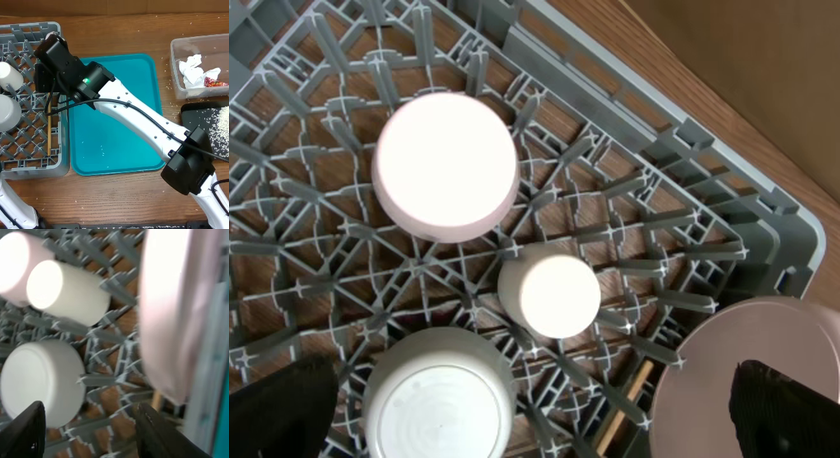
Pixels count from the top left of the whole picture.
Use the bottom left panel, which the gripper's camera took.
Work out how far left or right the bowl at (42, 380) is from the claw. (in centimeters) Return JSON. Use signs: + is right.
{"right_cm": -5.4}
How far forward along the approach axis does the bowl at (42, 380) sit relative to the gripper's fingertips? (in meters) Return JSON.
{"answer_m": 0.138}
